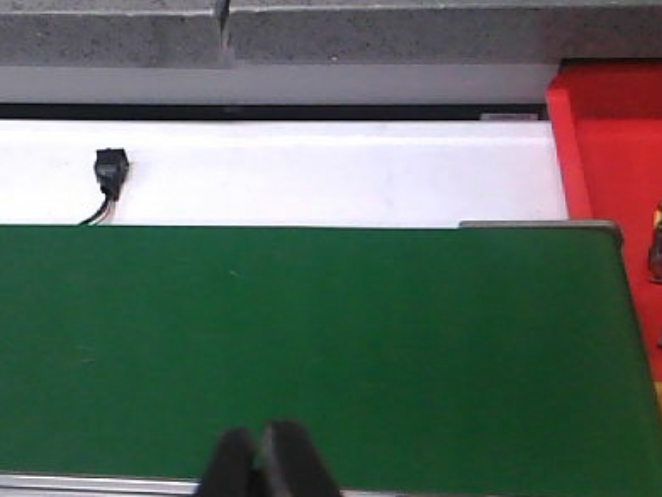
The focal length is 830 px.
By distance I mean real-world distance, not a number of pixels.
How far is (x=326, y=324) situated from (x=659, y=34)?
11.68 inches

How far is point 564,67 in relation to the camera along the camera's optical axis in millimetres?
566

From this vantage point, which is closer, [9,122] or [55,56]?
[55,56]

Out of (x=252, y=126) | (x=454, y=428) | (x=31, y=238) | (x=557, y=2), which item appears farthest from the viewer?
(x=252, y=126)

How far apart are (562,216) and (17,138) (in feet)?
1.272

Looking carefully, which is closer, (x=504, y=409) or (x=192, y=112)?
(x=504, y=409)

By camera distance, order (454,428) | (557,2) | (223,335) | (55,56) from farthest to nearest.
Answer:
(55,56) > (557,2) > (223,335) > (454,428)

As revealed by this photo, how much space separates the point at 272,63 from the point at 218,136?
6.9 cm

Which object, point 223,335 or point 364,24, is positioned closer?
point 223,335

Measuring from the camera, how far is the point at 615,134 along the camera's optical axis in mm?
584

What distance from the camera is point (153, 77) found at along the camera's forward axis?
1.951ft

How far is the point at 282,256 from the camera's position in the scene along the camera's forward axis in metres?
0.426

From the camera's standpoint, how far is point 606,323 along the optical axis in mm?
394

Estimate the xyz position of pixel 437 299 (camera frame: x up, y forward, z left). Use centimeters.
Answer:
(-2.4, 40.5, -5.0)

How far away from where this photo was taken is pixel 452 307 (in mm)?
402

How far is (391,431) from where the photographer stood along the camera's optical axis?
35.8 cm

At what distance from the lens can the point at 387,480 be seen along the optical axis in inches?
13.49

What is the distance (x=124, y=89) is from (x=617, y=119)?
345 mm

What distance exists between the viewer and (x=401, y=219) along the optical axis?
54.1 cm

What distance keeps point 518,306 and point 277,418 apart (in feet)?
0.414

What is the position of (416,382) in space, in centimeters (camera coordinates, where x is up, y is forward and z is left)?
(-5.9, 37.4, -3.8)

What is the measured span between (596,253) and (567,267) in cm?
1.7

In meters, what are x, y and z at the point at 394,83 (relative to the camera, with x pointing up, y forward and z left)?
(0.115, 0.592, -0.044)
